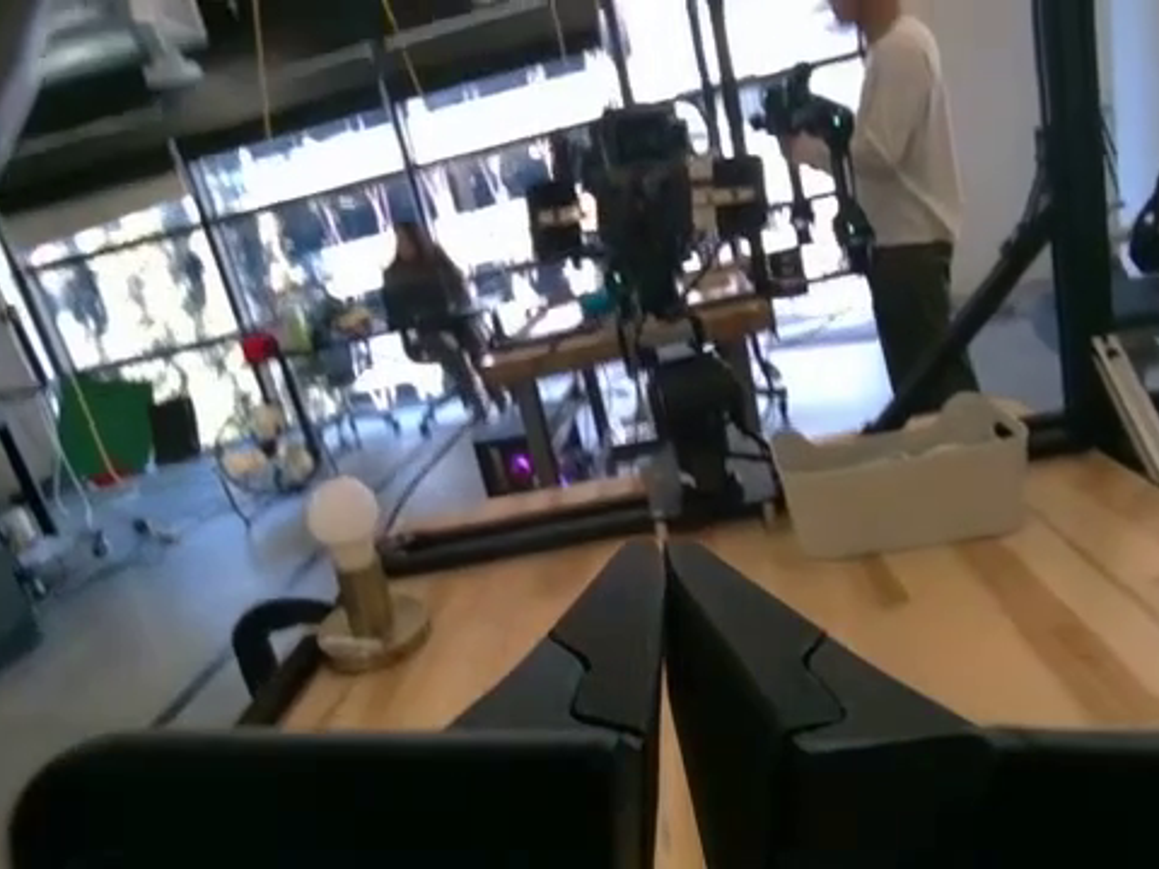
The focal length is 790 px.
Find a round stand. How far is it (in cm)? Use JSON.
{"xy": [358, 652], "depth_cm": 65.5}
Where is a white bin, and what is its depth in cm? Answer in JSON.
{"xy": [916, 486], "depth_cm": 61.7}
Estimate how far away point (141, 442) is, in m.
4.695
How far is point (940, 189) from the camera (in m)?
2.128
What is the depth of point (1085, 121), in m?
0.644
